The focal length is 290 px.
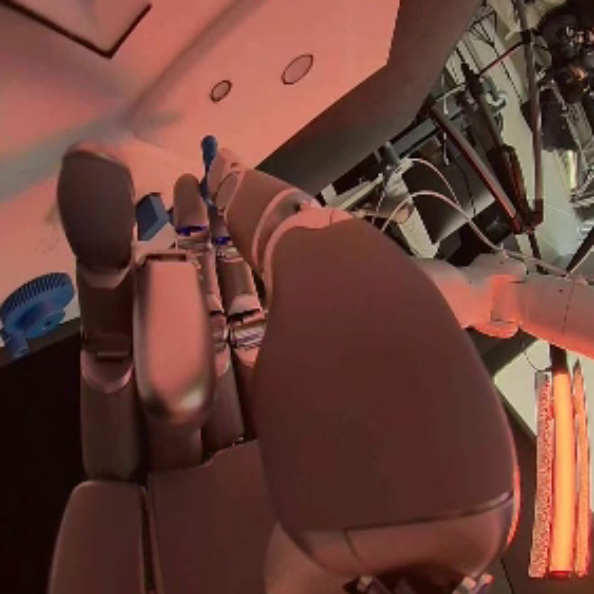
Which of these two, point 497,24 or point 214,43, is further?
point 497,24

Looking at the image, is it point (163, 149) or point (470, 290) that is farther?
point (470, 290)

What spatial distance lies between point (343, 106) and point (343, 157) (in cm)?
21.8

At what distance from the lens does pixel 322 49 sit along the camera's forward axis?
0.146 meters

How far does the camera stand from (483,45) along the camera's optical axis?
195.4 cm

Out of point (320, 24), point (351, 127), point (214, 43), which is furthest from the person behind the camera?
point (351, 127)

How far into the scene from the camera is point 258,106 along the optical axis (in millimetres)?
161

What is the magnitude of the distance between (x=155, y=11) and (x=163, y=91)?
0.035 metres

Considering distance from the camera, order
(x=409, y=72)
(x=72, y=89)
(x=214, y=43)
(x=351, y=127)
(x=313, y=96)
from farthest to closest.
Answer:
1. (x=351, y=127)
2. (x=409, y=72)
3. (x=313, y=96)
4. (x=214, y=43)
5. (x=72, y=89)

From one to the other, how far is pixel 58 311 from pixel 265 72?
0.623 feet

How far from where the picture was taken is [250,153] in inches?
8.77

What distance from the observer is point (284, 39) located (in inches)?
4.58

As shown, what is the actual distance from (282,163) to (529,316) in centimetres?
44.4

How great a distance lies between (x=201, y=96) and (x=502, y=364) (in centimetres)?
288.5

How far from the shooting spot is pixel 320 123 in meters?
0.271

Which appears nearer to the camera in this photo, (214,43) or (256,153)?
(214,43)

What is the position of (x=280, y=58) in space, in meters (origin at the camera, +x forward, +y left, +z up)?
(0.128, 0.009, 0.101)

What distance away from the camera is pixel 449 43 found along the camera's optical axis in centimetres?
25.7

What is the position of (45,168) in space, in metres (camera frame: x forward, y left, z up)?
(0.088, 0.109, 0.042)

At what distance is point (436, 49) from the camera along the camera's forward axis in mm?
257

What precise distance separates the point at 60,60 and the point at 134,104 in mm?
42

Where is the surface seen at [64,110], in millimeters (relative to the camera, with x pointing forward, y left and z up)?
(75, 88, 54)

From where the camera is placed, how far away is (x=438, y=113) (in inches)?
21.01
